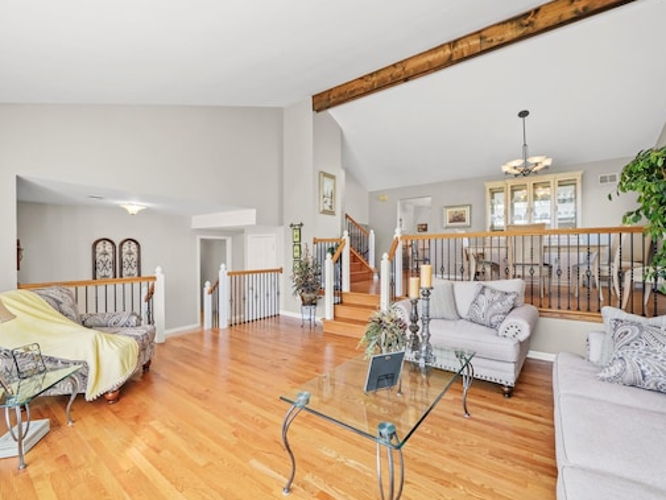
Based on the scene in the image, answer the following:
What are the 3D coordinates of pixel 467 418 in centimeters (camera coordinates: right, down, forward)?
(99, 123, 228)

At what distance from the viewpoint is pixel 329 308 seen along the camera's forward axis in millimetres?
4727

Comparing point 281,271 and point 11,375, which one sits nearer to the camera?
point 11,375

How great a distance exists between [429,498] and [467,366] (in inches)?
35.8

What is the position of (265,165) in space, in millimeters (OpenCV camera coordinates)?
(-1184, -1515, 5618)

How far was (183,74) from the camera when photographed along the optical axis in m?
3.49

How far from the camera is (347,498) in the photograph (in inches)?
63.6

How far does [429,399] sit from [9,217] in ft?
14.0

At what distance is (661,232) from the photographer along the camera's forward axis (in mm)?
2205

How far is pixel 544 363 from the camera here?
3.24 meters

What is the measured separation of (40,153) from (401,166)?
587 cm

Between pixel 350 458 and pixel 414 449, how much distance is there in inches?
16.1

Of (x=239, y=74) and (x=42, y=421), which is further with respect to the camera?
(x=239, y=74)

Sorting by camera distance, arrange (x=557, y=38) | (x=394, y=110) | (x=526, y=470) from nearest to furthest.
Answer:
(x=526, y=470)
(x=557, y=38)
(x=394, y=110)

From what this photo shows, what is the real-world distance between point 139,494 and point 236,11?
3.40 m

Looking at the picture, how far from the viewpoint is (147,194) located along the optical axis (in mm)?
4316

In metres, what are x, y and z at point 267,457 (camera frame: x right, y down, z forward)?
(-0.39, 1.25, 1.95)

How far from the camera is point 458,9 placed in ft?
10.5

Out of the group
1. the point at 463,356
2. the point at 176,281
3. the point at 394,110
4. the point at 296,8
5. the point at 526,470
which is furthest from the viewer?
the point at 176,281

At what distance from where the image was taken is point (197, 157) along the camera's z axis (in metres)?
4.69

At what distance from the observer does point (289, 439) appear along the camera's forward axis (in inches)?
82.5

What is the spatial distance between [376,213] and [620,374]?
675 cm

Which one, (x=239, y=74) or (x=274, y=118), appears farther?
(x=274, y=118)
